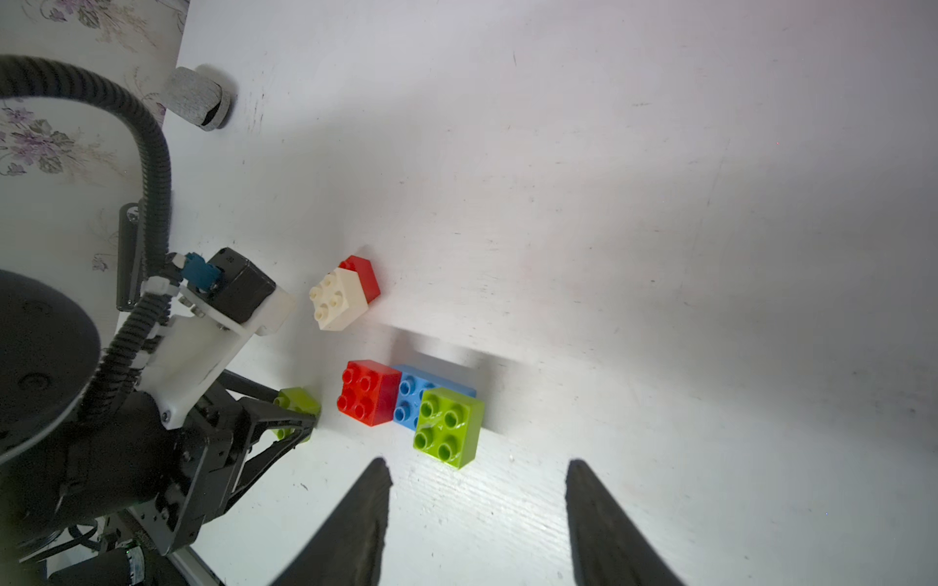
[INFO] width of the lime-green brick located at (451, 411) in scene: 3.5 cm
